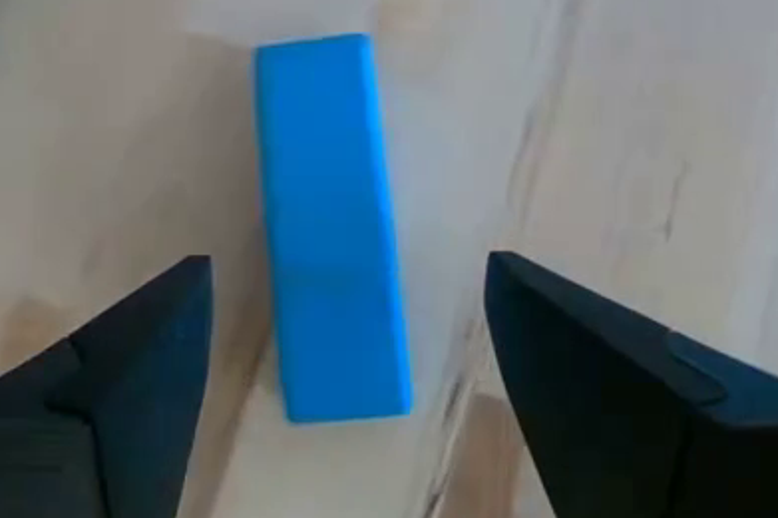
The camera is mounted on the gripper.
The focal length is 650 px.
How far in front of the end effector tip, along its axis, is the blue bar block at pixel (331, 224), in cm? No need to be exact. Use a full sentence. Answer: Looking down the gripper's axis, the fingertips are behind the blue bar block at pixel (331, 224) by 2 cm.
